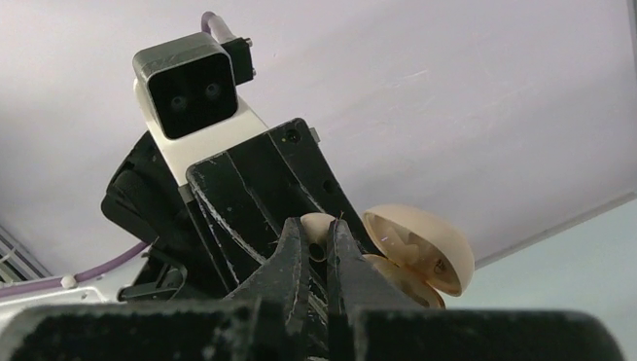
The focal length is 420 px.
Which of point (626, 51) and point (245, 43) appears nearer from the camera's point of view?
point (245, 43)

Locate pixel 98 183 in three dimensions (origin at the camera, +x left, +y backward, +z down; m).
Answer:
(0.342, -0.651, 0.004)

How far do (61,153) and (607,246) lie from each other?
829 mm

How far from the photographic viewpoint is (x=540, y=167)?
27.52 inches

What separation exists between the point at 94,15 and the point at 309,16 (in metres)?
0.283

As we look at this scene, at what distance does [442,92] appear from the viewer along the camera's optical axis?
0.632m

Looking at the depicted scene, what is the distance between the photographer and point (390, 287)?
0.087m

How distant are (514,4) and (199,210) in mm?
572

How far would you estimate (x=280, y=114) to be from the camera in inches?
24.68

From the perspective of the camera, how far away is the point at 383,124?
0.646 m

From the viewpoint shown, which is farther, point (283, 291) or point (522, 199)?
point (522, 199)

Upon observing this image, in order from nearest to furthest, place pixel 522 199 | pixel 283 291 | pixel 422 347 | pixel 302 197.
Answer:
pixel 422 347
pixel 283 291
pixel 302 197
pixel 522 199

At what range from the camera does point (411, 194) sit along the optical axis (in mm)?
701

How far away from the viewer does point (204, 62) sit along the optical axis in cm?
19.5

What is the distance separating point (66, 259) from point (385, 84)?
0.600m

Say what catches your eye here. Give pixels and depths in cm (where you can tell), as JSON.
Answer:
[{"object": "open case", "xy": [422, 242]}, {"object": "earbud", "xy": [314, 223], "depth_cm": 13.7}]

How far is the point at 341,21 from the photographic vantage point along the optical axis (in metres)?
0.577

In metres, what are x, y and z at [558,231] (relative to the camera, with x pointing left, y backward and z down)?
(-0.406, -0.699, 0.085)
